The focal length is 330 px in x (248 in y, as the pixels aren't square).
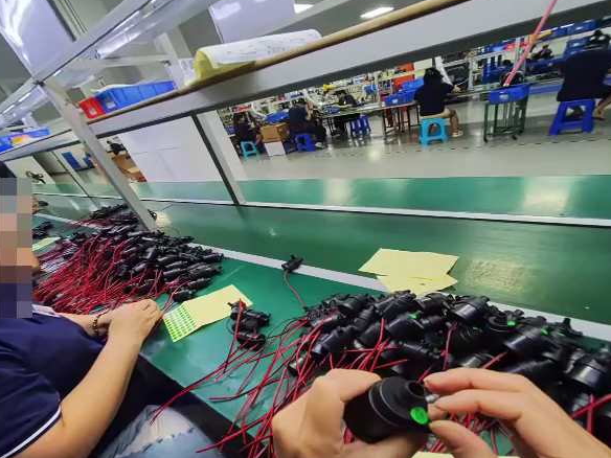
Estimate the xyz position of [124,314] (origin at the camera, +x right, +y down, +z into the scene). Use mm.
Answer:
(-357, 224, 625)

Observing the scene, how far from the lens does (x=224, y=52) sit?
52.9cm

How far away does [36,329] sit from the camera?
55.3 cm

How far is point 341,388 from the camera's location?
168 millimetres

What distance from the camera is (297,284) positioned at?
2.503 feet

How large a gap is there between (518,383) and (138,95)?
1085 millimetres

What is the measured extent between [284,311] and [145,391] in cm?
45.7

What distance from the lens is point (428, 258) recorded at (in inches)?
28.37

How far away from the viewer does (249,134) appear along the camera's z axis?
6.997 m

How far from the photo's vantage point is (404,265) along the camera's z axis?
71.0cm

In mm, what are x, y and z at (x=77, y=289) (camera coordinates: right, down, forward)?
(-711, 252, 995)

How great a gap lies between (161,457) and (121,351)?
29.3 centimetres

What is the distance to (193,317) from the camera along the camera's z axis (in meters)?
0.721

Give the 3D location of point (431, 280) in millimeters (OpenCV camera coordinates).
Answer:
(259, 142, 664)

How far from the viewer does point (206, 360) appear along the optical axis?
61.6 centimetres
